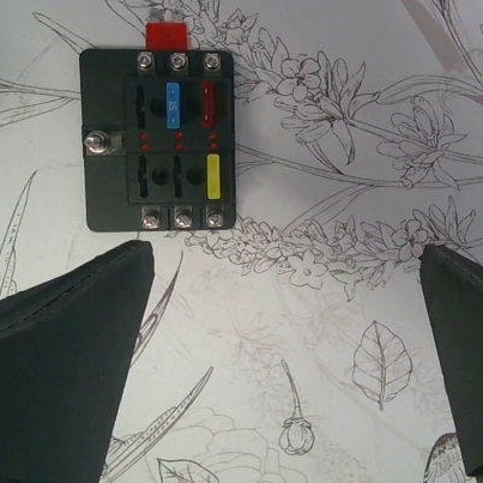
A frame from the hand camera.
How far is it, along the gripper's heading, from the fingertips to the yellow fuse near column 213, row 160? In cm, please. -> 6.0 cm.
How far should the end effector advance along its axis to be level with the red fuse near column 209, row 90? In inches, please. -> 3.2 in.
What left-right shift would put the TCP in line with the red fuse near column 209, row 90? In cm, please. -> Left by 3.0 cm.
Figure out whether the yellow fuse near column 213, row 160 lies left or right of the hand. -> Left.
